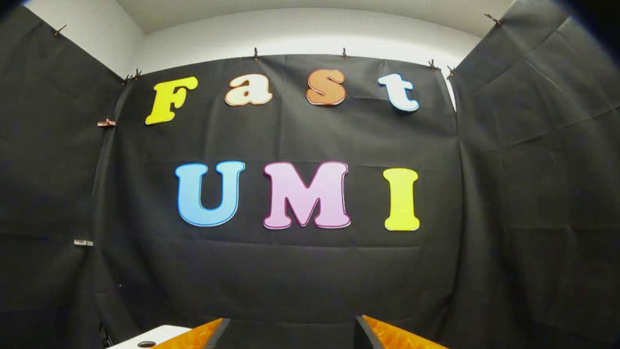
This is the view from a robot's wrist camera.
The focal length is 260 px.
1. From the camera, how far is the black cloth wall at pixel x=288, y=273 (centimetres)? Number only.
89.9
